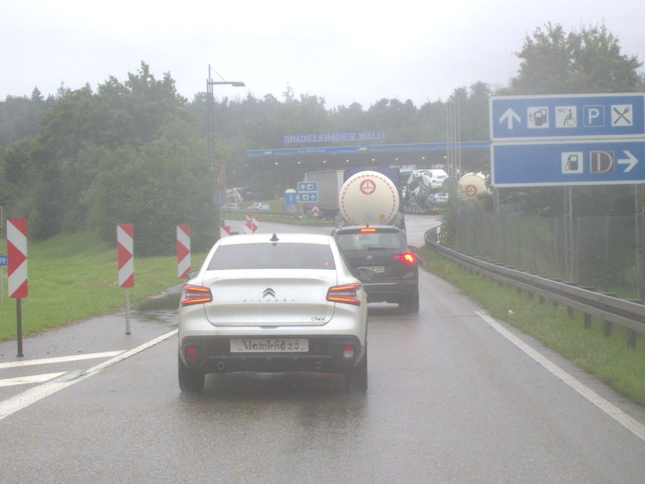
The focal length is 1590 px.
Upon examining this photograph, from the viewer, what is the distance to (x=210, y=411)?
13640 millimetres

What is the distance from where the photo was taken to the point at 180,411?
13.7 meters

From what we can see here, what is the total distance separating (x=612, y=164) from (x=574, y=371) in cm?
2849

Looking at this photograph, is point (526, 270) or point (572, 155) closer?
point (526, 270)

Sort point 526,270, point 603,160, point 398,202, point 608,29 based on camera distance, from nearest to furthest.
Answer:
point 526,270
point 603,160
point 398,202
point 608,29

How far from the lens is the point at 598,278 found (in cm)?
2610

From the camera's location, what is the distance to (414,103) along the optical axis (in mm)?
45808

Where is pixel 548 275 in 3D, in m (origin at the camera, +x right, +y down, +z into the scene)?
(4.44, 0.65, 31.18)

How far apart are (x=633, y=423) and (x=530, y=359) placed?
623 centimetres

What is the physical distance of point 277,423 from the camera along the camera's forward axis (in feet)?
44.9

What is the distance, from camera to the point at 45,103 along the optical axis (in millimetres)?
20088

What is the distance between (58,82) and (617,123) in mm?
27975

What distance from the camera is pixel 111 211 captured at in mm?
25052

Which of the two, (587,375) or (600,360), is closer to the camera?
(587,375)

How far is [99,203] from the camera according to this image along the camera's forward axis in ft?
66.7

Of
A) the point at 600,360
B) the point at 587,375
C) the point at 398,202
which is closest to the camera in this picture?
the point at 587,375

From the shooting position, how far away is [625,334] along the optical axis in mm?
21661

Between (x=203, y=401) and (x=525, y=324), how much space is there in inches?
538

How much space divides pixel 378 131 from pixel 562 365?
3644 centimetres

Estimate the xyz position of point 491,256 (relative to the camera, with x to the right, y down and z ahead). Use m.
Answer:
(4.60, 0.39, 43.15)

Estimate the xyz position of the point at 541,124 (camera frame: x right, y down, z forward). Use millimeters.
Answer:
(6273, -3340, 45498)

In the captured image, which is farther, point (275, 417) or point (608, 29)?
point (608, 29)

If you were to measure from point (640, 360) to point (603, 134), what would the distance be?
28.8 meters
